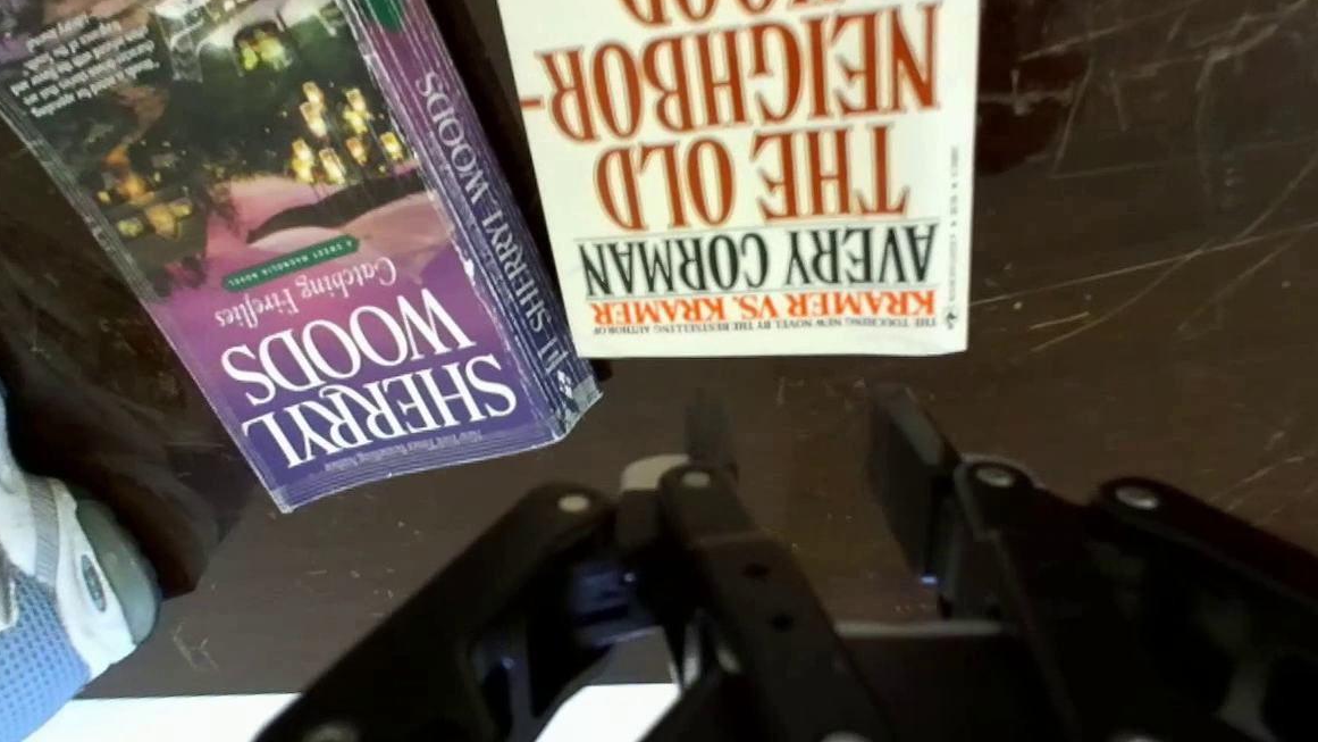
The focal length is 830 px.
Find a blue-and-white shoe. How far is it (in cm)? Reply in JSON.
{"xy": [27, 572], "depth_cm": 34.9}
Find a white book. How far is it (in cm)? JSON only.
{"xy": [753, 151], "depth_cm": 20.3}
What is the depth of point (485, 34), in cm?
22.3
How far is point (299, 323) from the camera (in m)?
0.246
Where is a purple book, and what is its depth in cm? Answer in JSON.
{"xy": [341, 265], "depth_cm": 23.3}
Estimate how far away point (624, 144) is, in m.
0.208
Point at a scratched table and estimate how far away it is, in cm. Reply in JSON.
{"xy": [1157, 401], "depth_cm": 22.7}
